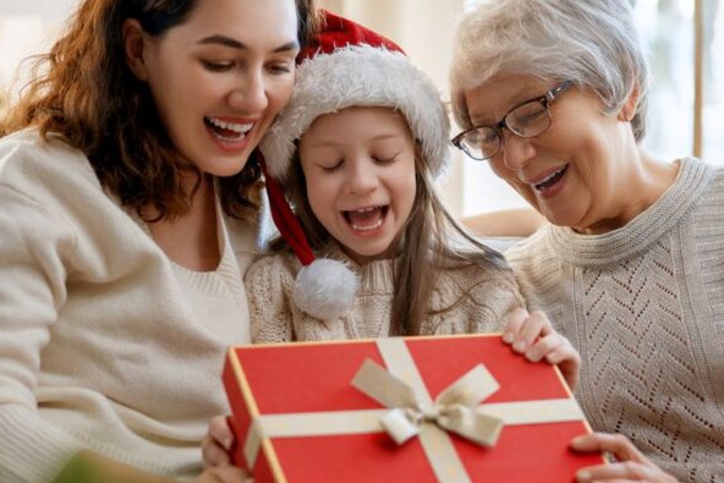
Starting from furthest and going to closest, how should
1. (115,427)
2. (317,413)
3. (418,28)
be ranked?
1. (418,28)
2. (115,427)
3. (317,413)

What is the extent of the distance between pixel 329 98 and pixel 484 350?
18.8 inches

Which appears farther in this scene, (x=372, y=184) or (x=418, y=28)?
(x=418, y=28)

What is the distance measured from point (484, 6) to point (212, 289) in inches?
22.6

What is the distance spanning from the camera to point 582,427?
127cm

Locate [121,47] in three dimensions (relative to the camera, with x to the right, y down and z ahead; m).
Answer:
(-0.32, -0.26, 1.62)

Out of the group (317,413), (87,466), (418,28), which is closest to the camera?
(87,466)

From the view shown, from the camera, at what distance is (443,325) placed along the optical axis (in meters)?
1.73

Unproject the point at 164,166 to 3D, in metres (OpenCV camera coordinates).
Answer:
(-0.26, -0.10, 1.61)

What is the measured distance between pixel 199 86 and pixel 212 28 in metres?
0.07

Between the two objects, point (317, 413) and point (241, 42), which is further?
point (241, 42)

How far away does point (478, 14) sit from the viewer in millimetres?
1757

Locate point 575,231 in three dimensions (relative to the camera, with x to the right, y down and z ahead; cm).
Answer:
(33, -1, 184)

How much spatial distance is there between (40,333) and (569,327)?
76 cm

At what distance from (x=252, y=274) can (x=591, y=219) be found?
1.64 ft

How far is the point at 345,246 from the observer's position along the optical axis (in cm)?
178

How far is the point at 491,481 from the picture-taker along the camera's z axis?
1161mm

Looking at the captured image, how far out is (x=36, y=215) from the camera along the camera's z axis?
1431 millimetres

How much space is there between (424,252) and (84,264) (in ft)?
1.73

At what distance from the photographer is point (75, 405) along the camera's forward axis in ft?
4.81

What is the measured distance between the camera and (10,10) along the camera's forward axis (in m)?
4.08

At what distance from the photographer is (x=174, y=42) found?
155cm

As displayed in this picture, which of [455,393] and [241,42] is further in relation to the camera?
[241,42]
